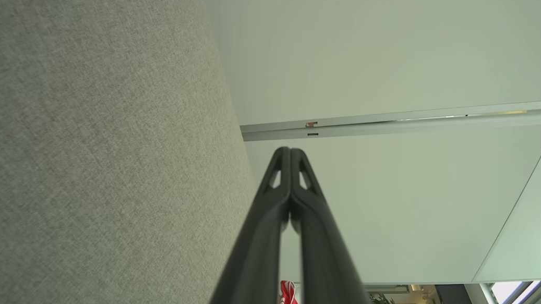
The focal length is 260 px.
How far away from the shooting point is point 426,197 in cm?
85.5

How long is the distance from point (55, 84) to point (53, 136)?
0.088ft

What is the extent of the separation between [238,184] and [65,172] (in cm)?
26.3

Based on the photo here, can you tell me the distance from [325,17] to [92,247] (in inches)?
22.65

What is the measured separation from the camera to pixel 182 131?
0.247 metres

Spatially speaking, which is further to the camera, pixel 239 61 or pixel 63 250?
pixel 239 61

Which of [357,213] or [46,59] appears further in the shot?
[357,213]

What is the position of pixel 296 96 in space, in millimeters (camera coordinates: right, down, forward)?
(71, -148, 692)

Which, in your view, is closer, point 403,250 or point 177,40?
point 177,40

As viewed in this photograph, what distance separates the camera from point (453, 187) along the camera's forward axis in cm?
81.7

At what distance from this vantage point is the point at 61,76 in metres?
0.136

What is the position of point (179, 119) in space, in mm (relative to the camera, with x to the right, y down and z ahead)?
(-84, -30, 243)

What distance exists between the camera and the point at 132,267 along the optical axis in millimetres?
181

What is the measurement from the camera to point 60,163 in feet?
0.443

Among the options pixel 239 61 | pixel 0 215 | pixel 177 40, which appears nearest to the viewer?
pixel 0 215

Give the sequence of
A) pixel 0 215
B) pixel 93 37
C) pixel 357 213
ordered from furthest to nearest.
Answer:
pixel 357 213, pixel 93 37, pixel 0 215

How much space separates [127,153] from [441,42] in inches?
27.00

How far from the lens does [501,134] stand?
0.694 meters

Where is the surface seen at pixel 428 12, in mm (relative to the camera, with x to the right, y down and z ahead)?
(347, -308, 540)

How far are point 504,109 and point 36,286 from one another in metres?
0.929

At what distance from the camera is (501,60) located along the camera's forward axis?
585 mm

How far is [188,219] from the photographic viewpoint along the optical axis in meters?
0.249

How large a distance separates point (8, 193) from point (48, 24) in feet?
0.280
